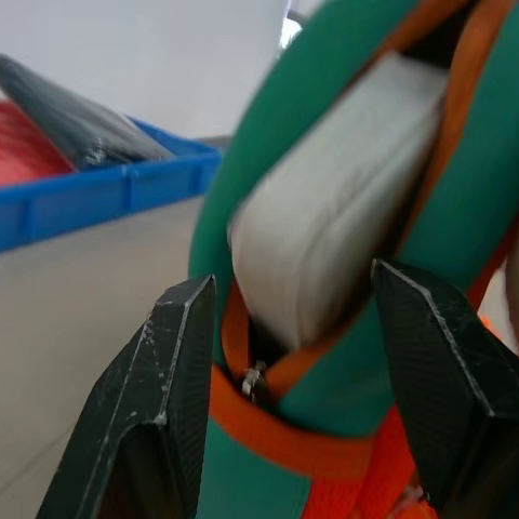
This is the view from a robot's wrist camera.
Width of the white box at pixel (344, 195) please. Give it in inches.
About 1.1 in.
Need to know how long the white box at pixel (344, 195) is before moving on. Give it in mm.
My estimate is 72 mm.
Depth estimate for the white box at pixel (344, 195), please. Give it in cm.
It's about 9.2 cm away.
